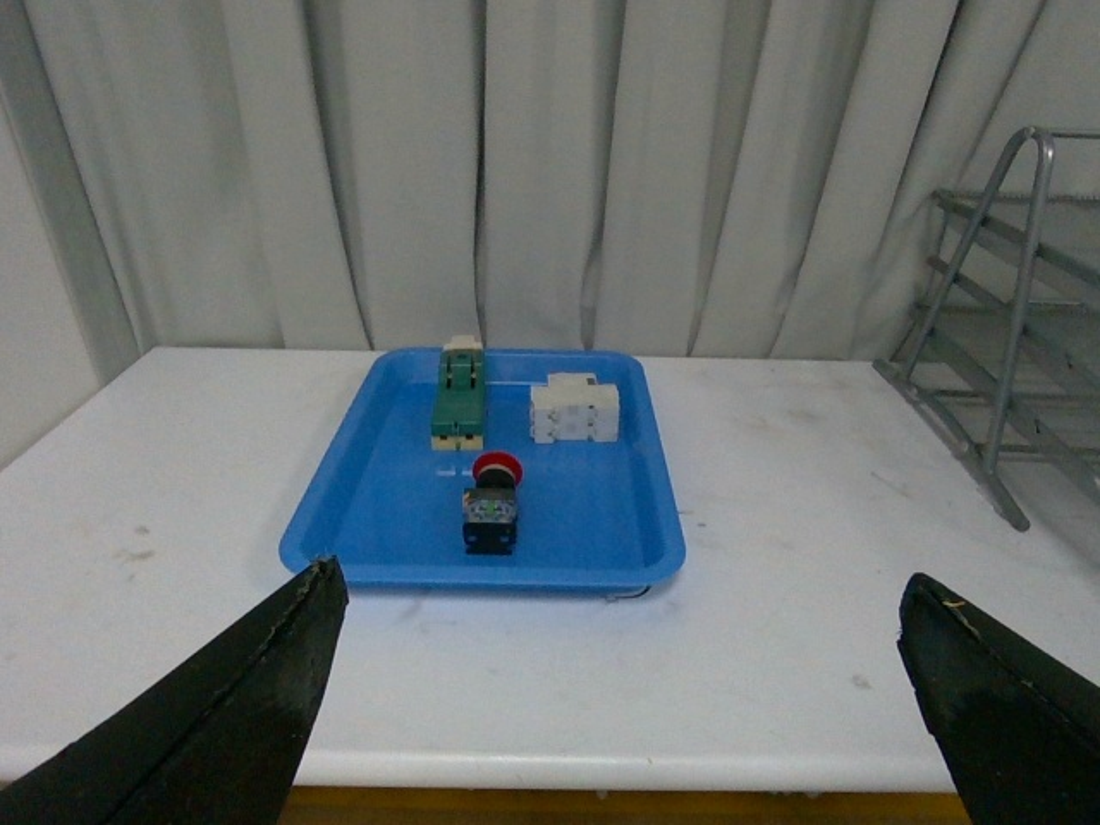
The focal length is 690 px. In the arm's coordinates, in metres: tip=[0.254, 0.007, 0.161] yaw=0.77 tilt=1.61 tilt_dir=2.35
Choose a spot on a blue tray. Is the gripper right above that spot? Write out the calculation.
Blue tray: at (380, 507)
Going straight down, the gripper lands: below the picture
Offset right in the picture ≈ -0.132 m
Offset up in the picture ≈ 0.351 m
Picture right, in the arm's axes = (cos(yaw), sin(yaw)) = (cos(0.77), sin(0.77)) = (0.718, 0.696)
Picture up, in the arm's axes = (-sin(yaw), cos(yaw)) = (-0.696, 0.718)
Move = offset right × picture right + offset up × picture up = -0.132 × (0.718, 0.696) + 0.351 × (-0.696, 0.718) = (-0.339, 0.160) m
Target = tip + move = (0.254, 0.007) + (-0.339, 0.160) = (-0.085, 0.167) m
Distance to move = √((-0.339)² + 0.160²) = 0.375 m
Lined up (within 0.02 m)? 0.375 ≥ 0.02, so no
